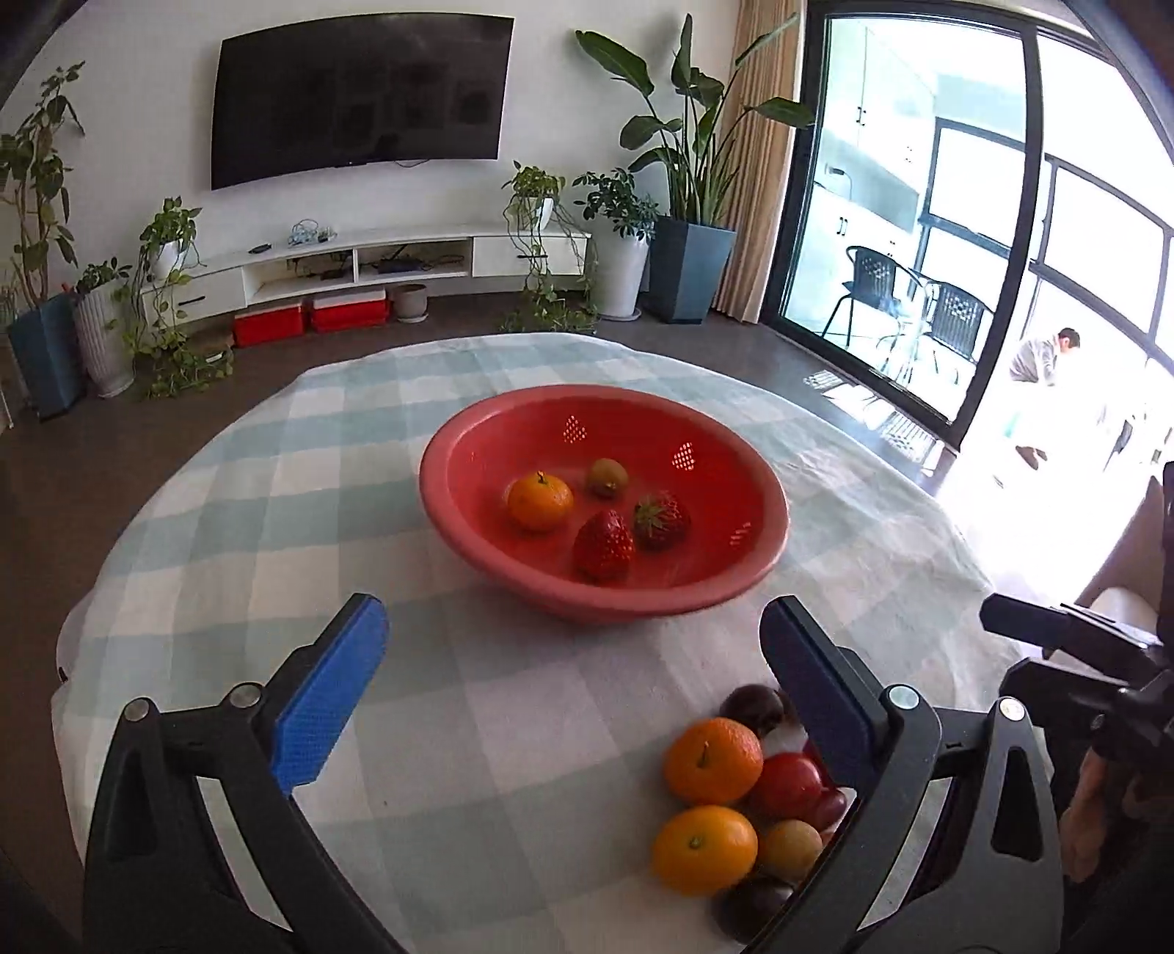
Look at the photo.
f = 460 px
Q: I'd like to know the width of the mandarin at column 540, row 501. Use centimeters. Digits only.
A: 3.9
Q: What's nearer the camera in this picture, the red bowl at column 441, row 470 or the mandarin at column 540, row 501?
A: red bowl
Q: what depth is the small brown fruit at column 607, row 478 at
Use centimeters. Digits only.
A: 29.6
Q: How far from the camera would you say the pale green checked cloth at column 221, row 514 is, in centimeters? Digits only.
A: 24.0
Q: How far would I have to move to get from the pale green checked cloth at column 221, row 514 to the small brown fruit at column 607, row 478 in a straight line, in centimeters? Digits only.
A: 26.9
